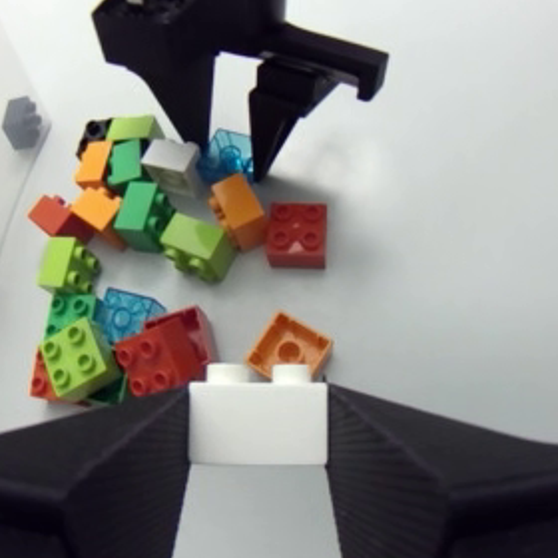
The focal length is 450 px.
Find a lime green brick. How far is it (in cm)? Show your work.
Position in the image: (198, 248)
Edge pixels: (188, 271), (208, 223)
Span in pixels = √((208 - 188)² + (271 - 223)²) = 52 px
True span ≈ 2.7 cm
Distance from the camera = focal length · true span / span in pixels = 450 · 2.7 / 52 = 23.4 cm
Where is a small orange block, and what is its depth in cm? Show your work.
Position in the image: (232, 202)
Edge pixels: (222, 180), (255, 246)
Span in pixels = √((255 - 222)² + (246 - 180)²) = 74 px
True span ≈ 4.1 cm
Distance from the camera = focal length · true span / span in pixels = 450 · 4.1 / 74 = 24.9 cm
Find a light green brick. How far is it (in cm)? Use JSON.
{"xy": [68, 262], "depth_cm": 24.5}
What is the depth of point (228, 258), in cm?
25.4
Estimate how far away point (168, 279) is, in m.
0.264
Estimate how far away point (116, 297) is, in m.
0.244
